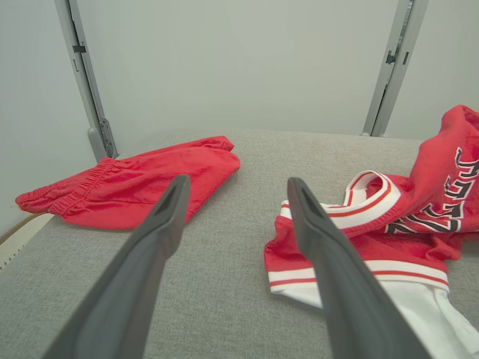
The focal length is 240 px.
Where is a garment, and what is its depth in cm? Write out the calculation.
Location: (105, 198)
Opposite edges: (30, 212), (233, 172)
Apparent size = √((233 − 30)² + (212 − 172)²) = 207 px
Physical size ≈ 27.6 cm
Depth = focal length × physical size ÷ apparent size = 240 × 27.6 ÷ 207 = 32.0 cm
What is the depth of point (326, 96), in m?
0.801
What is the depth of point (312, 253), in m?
0.087
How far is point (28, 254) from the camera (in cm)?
26.0
